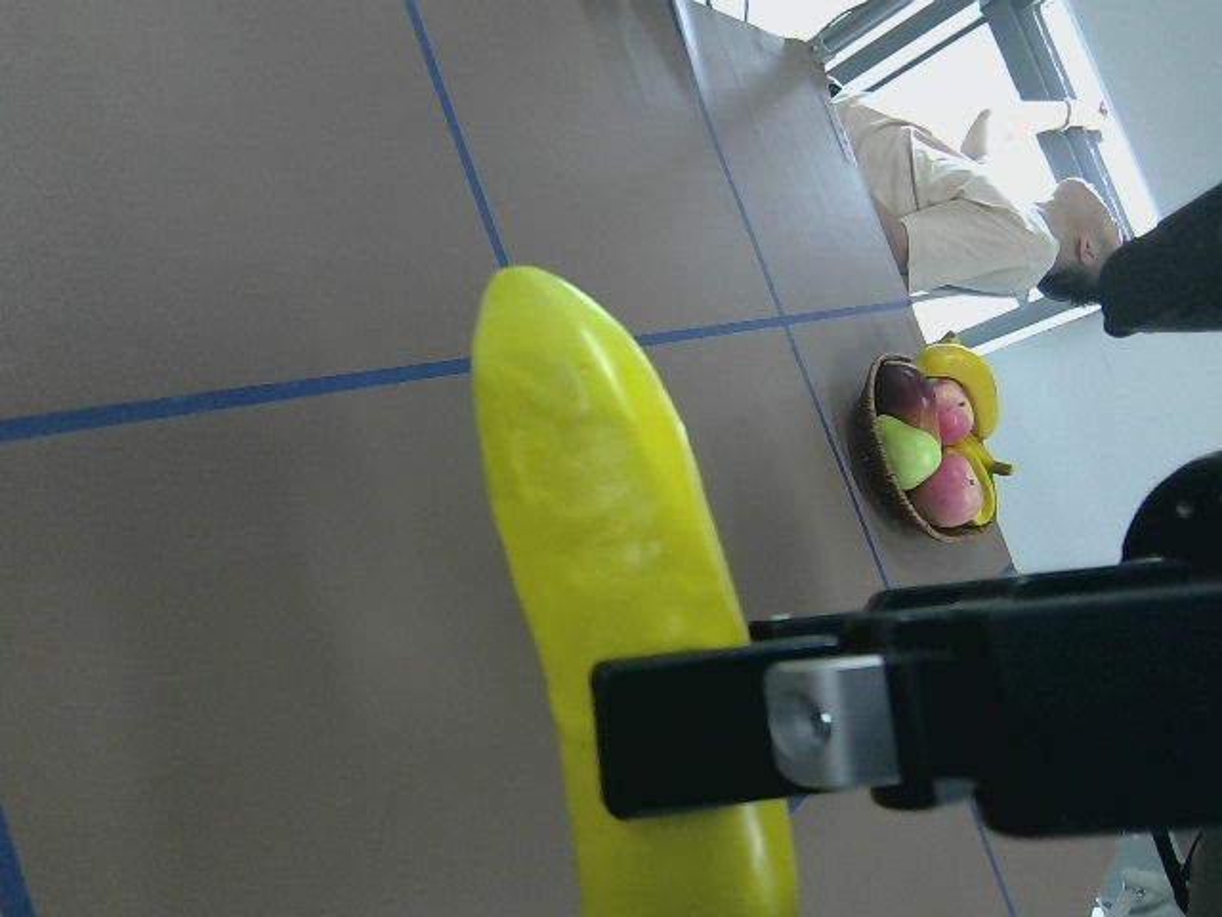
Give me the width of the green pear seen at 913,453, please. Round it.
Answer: roughly 5cm
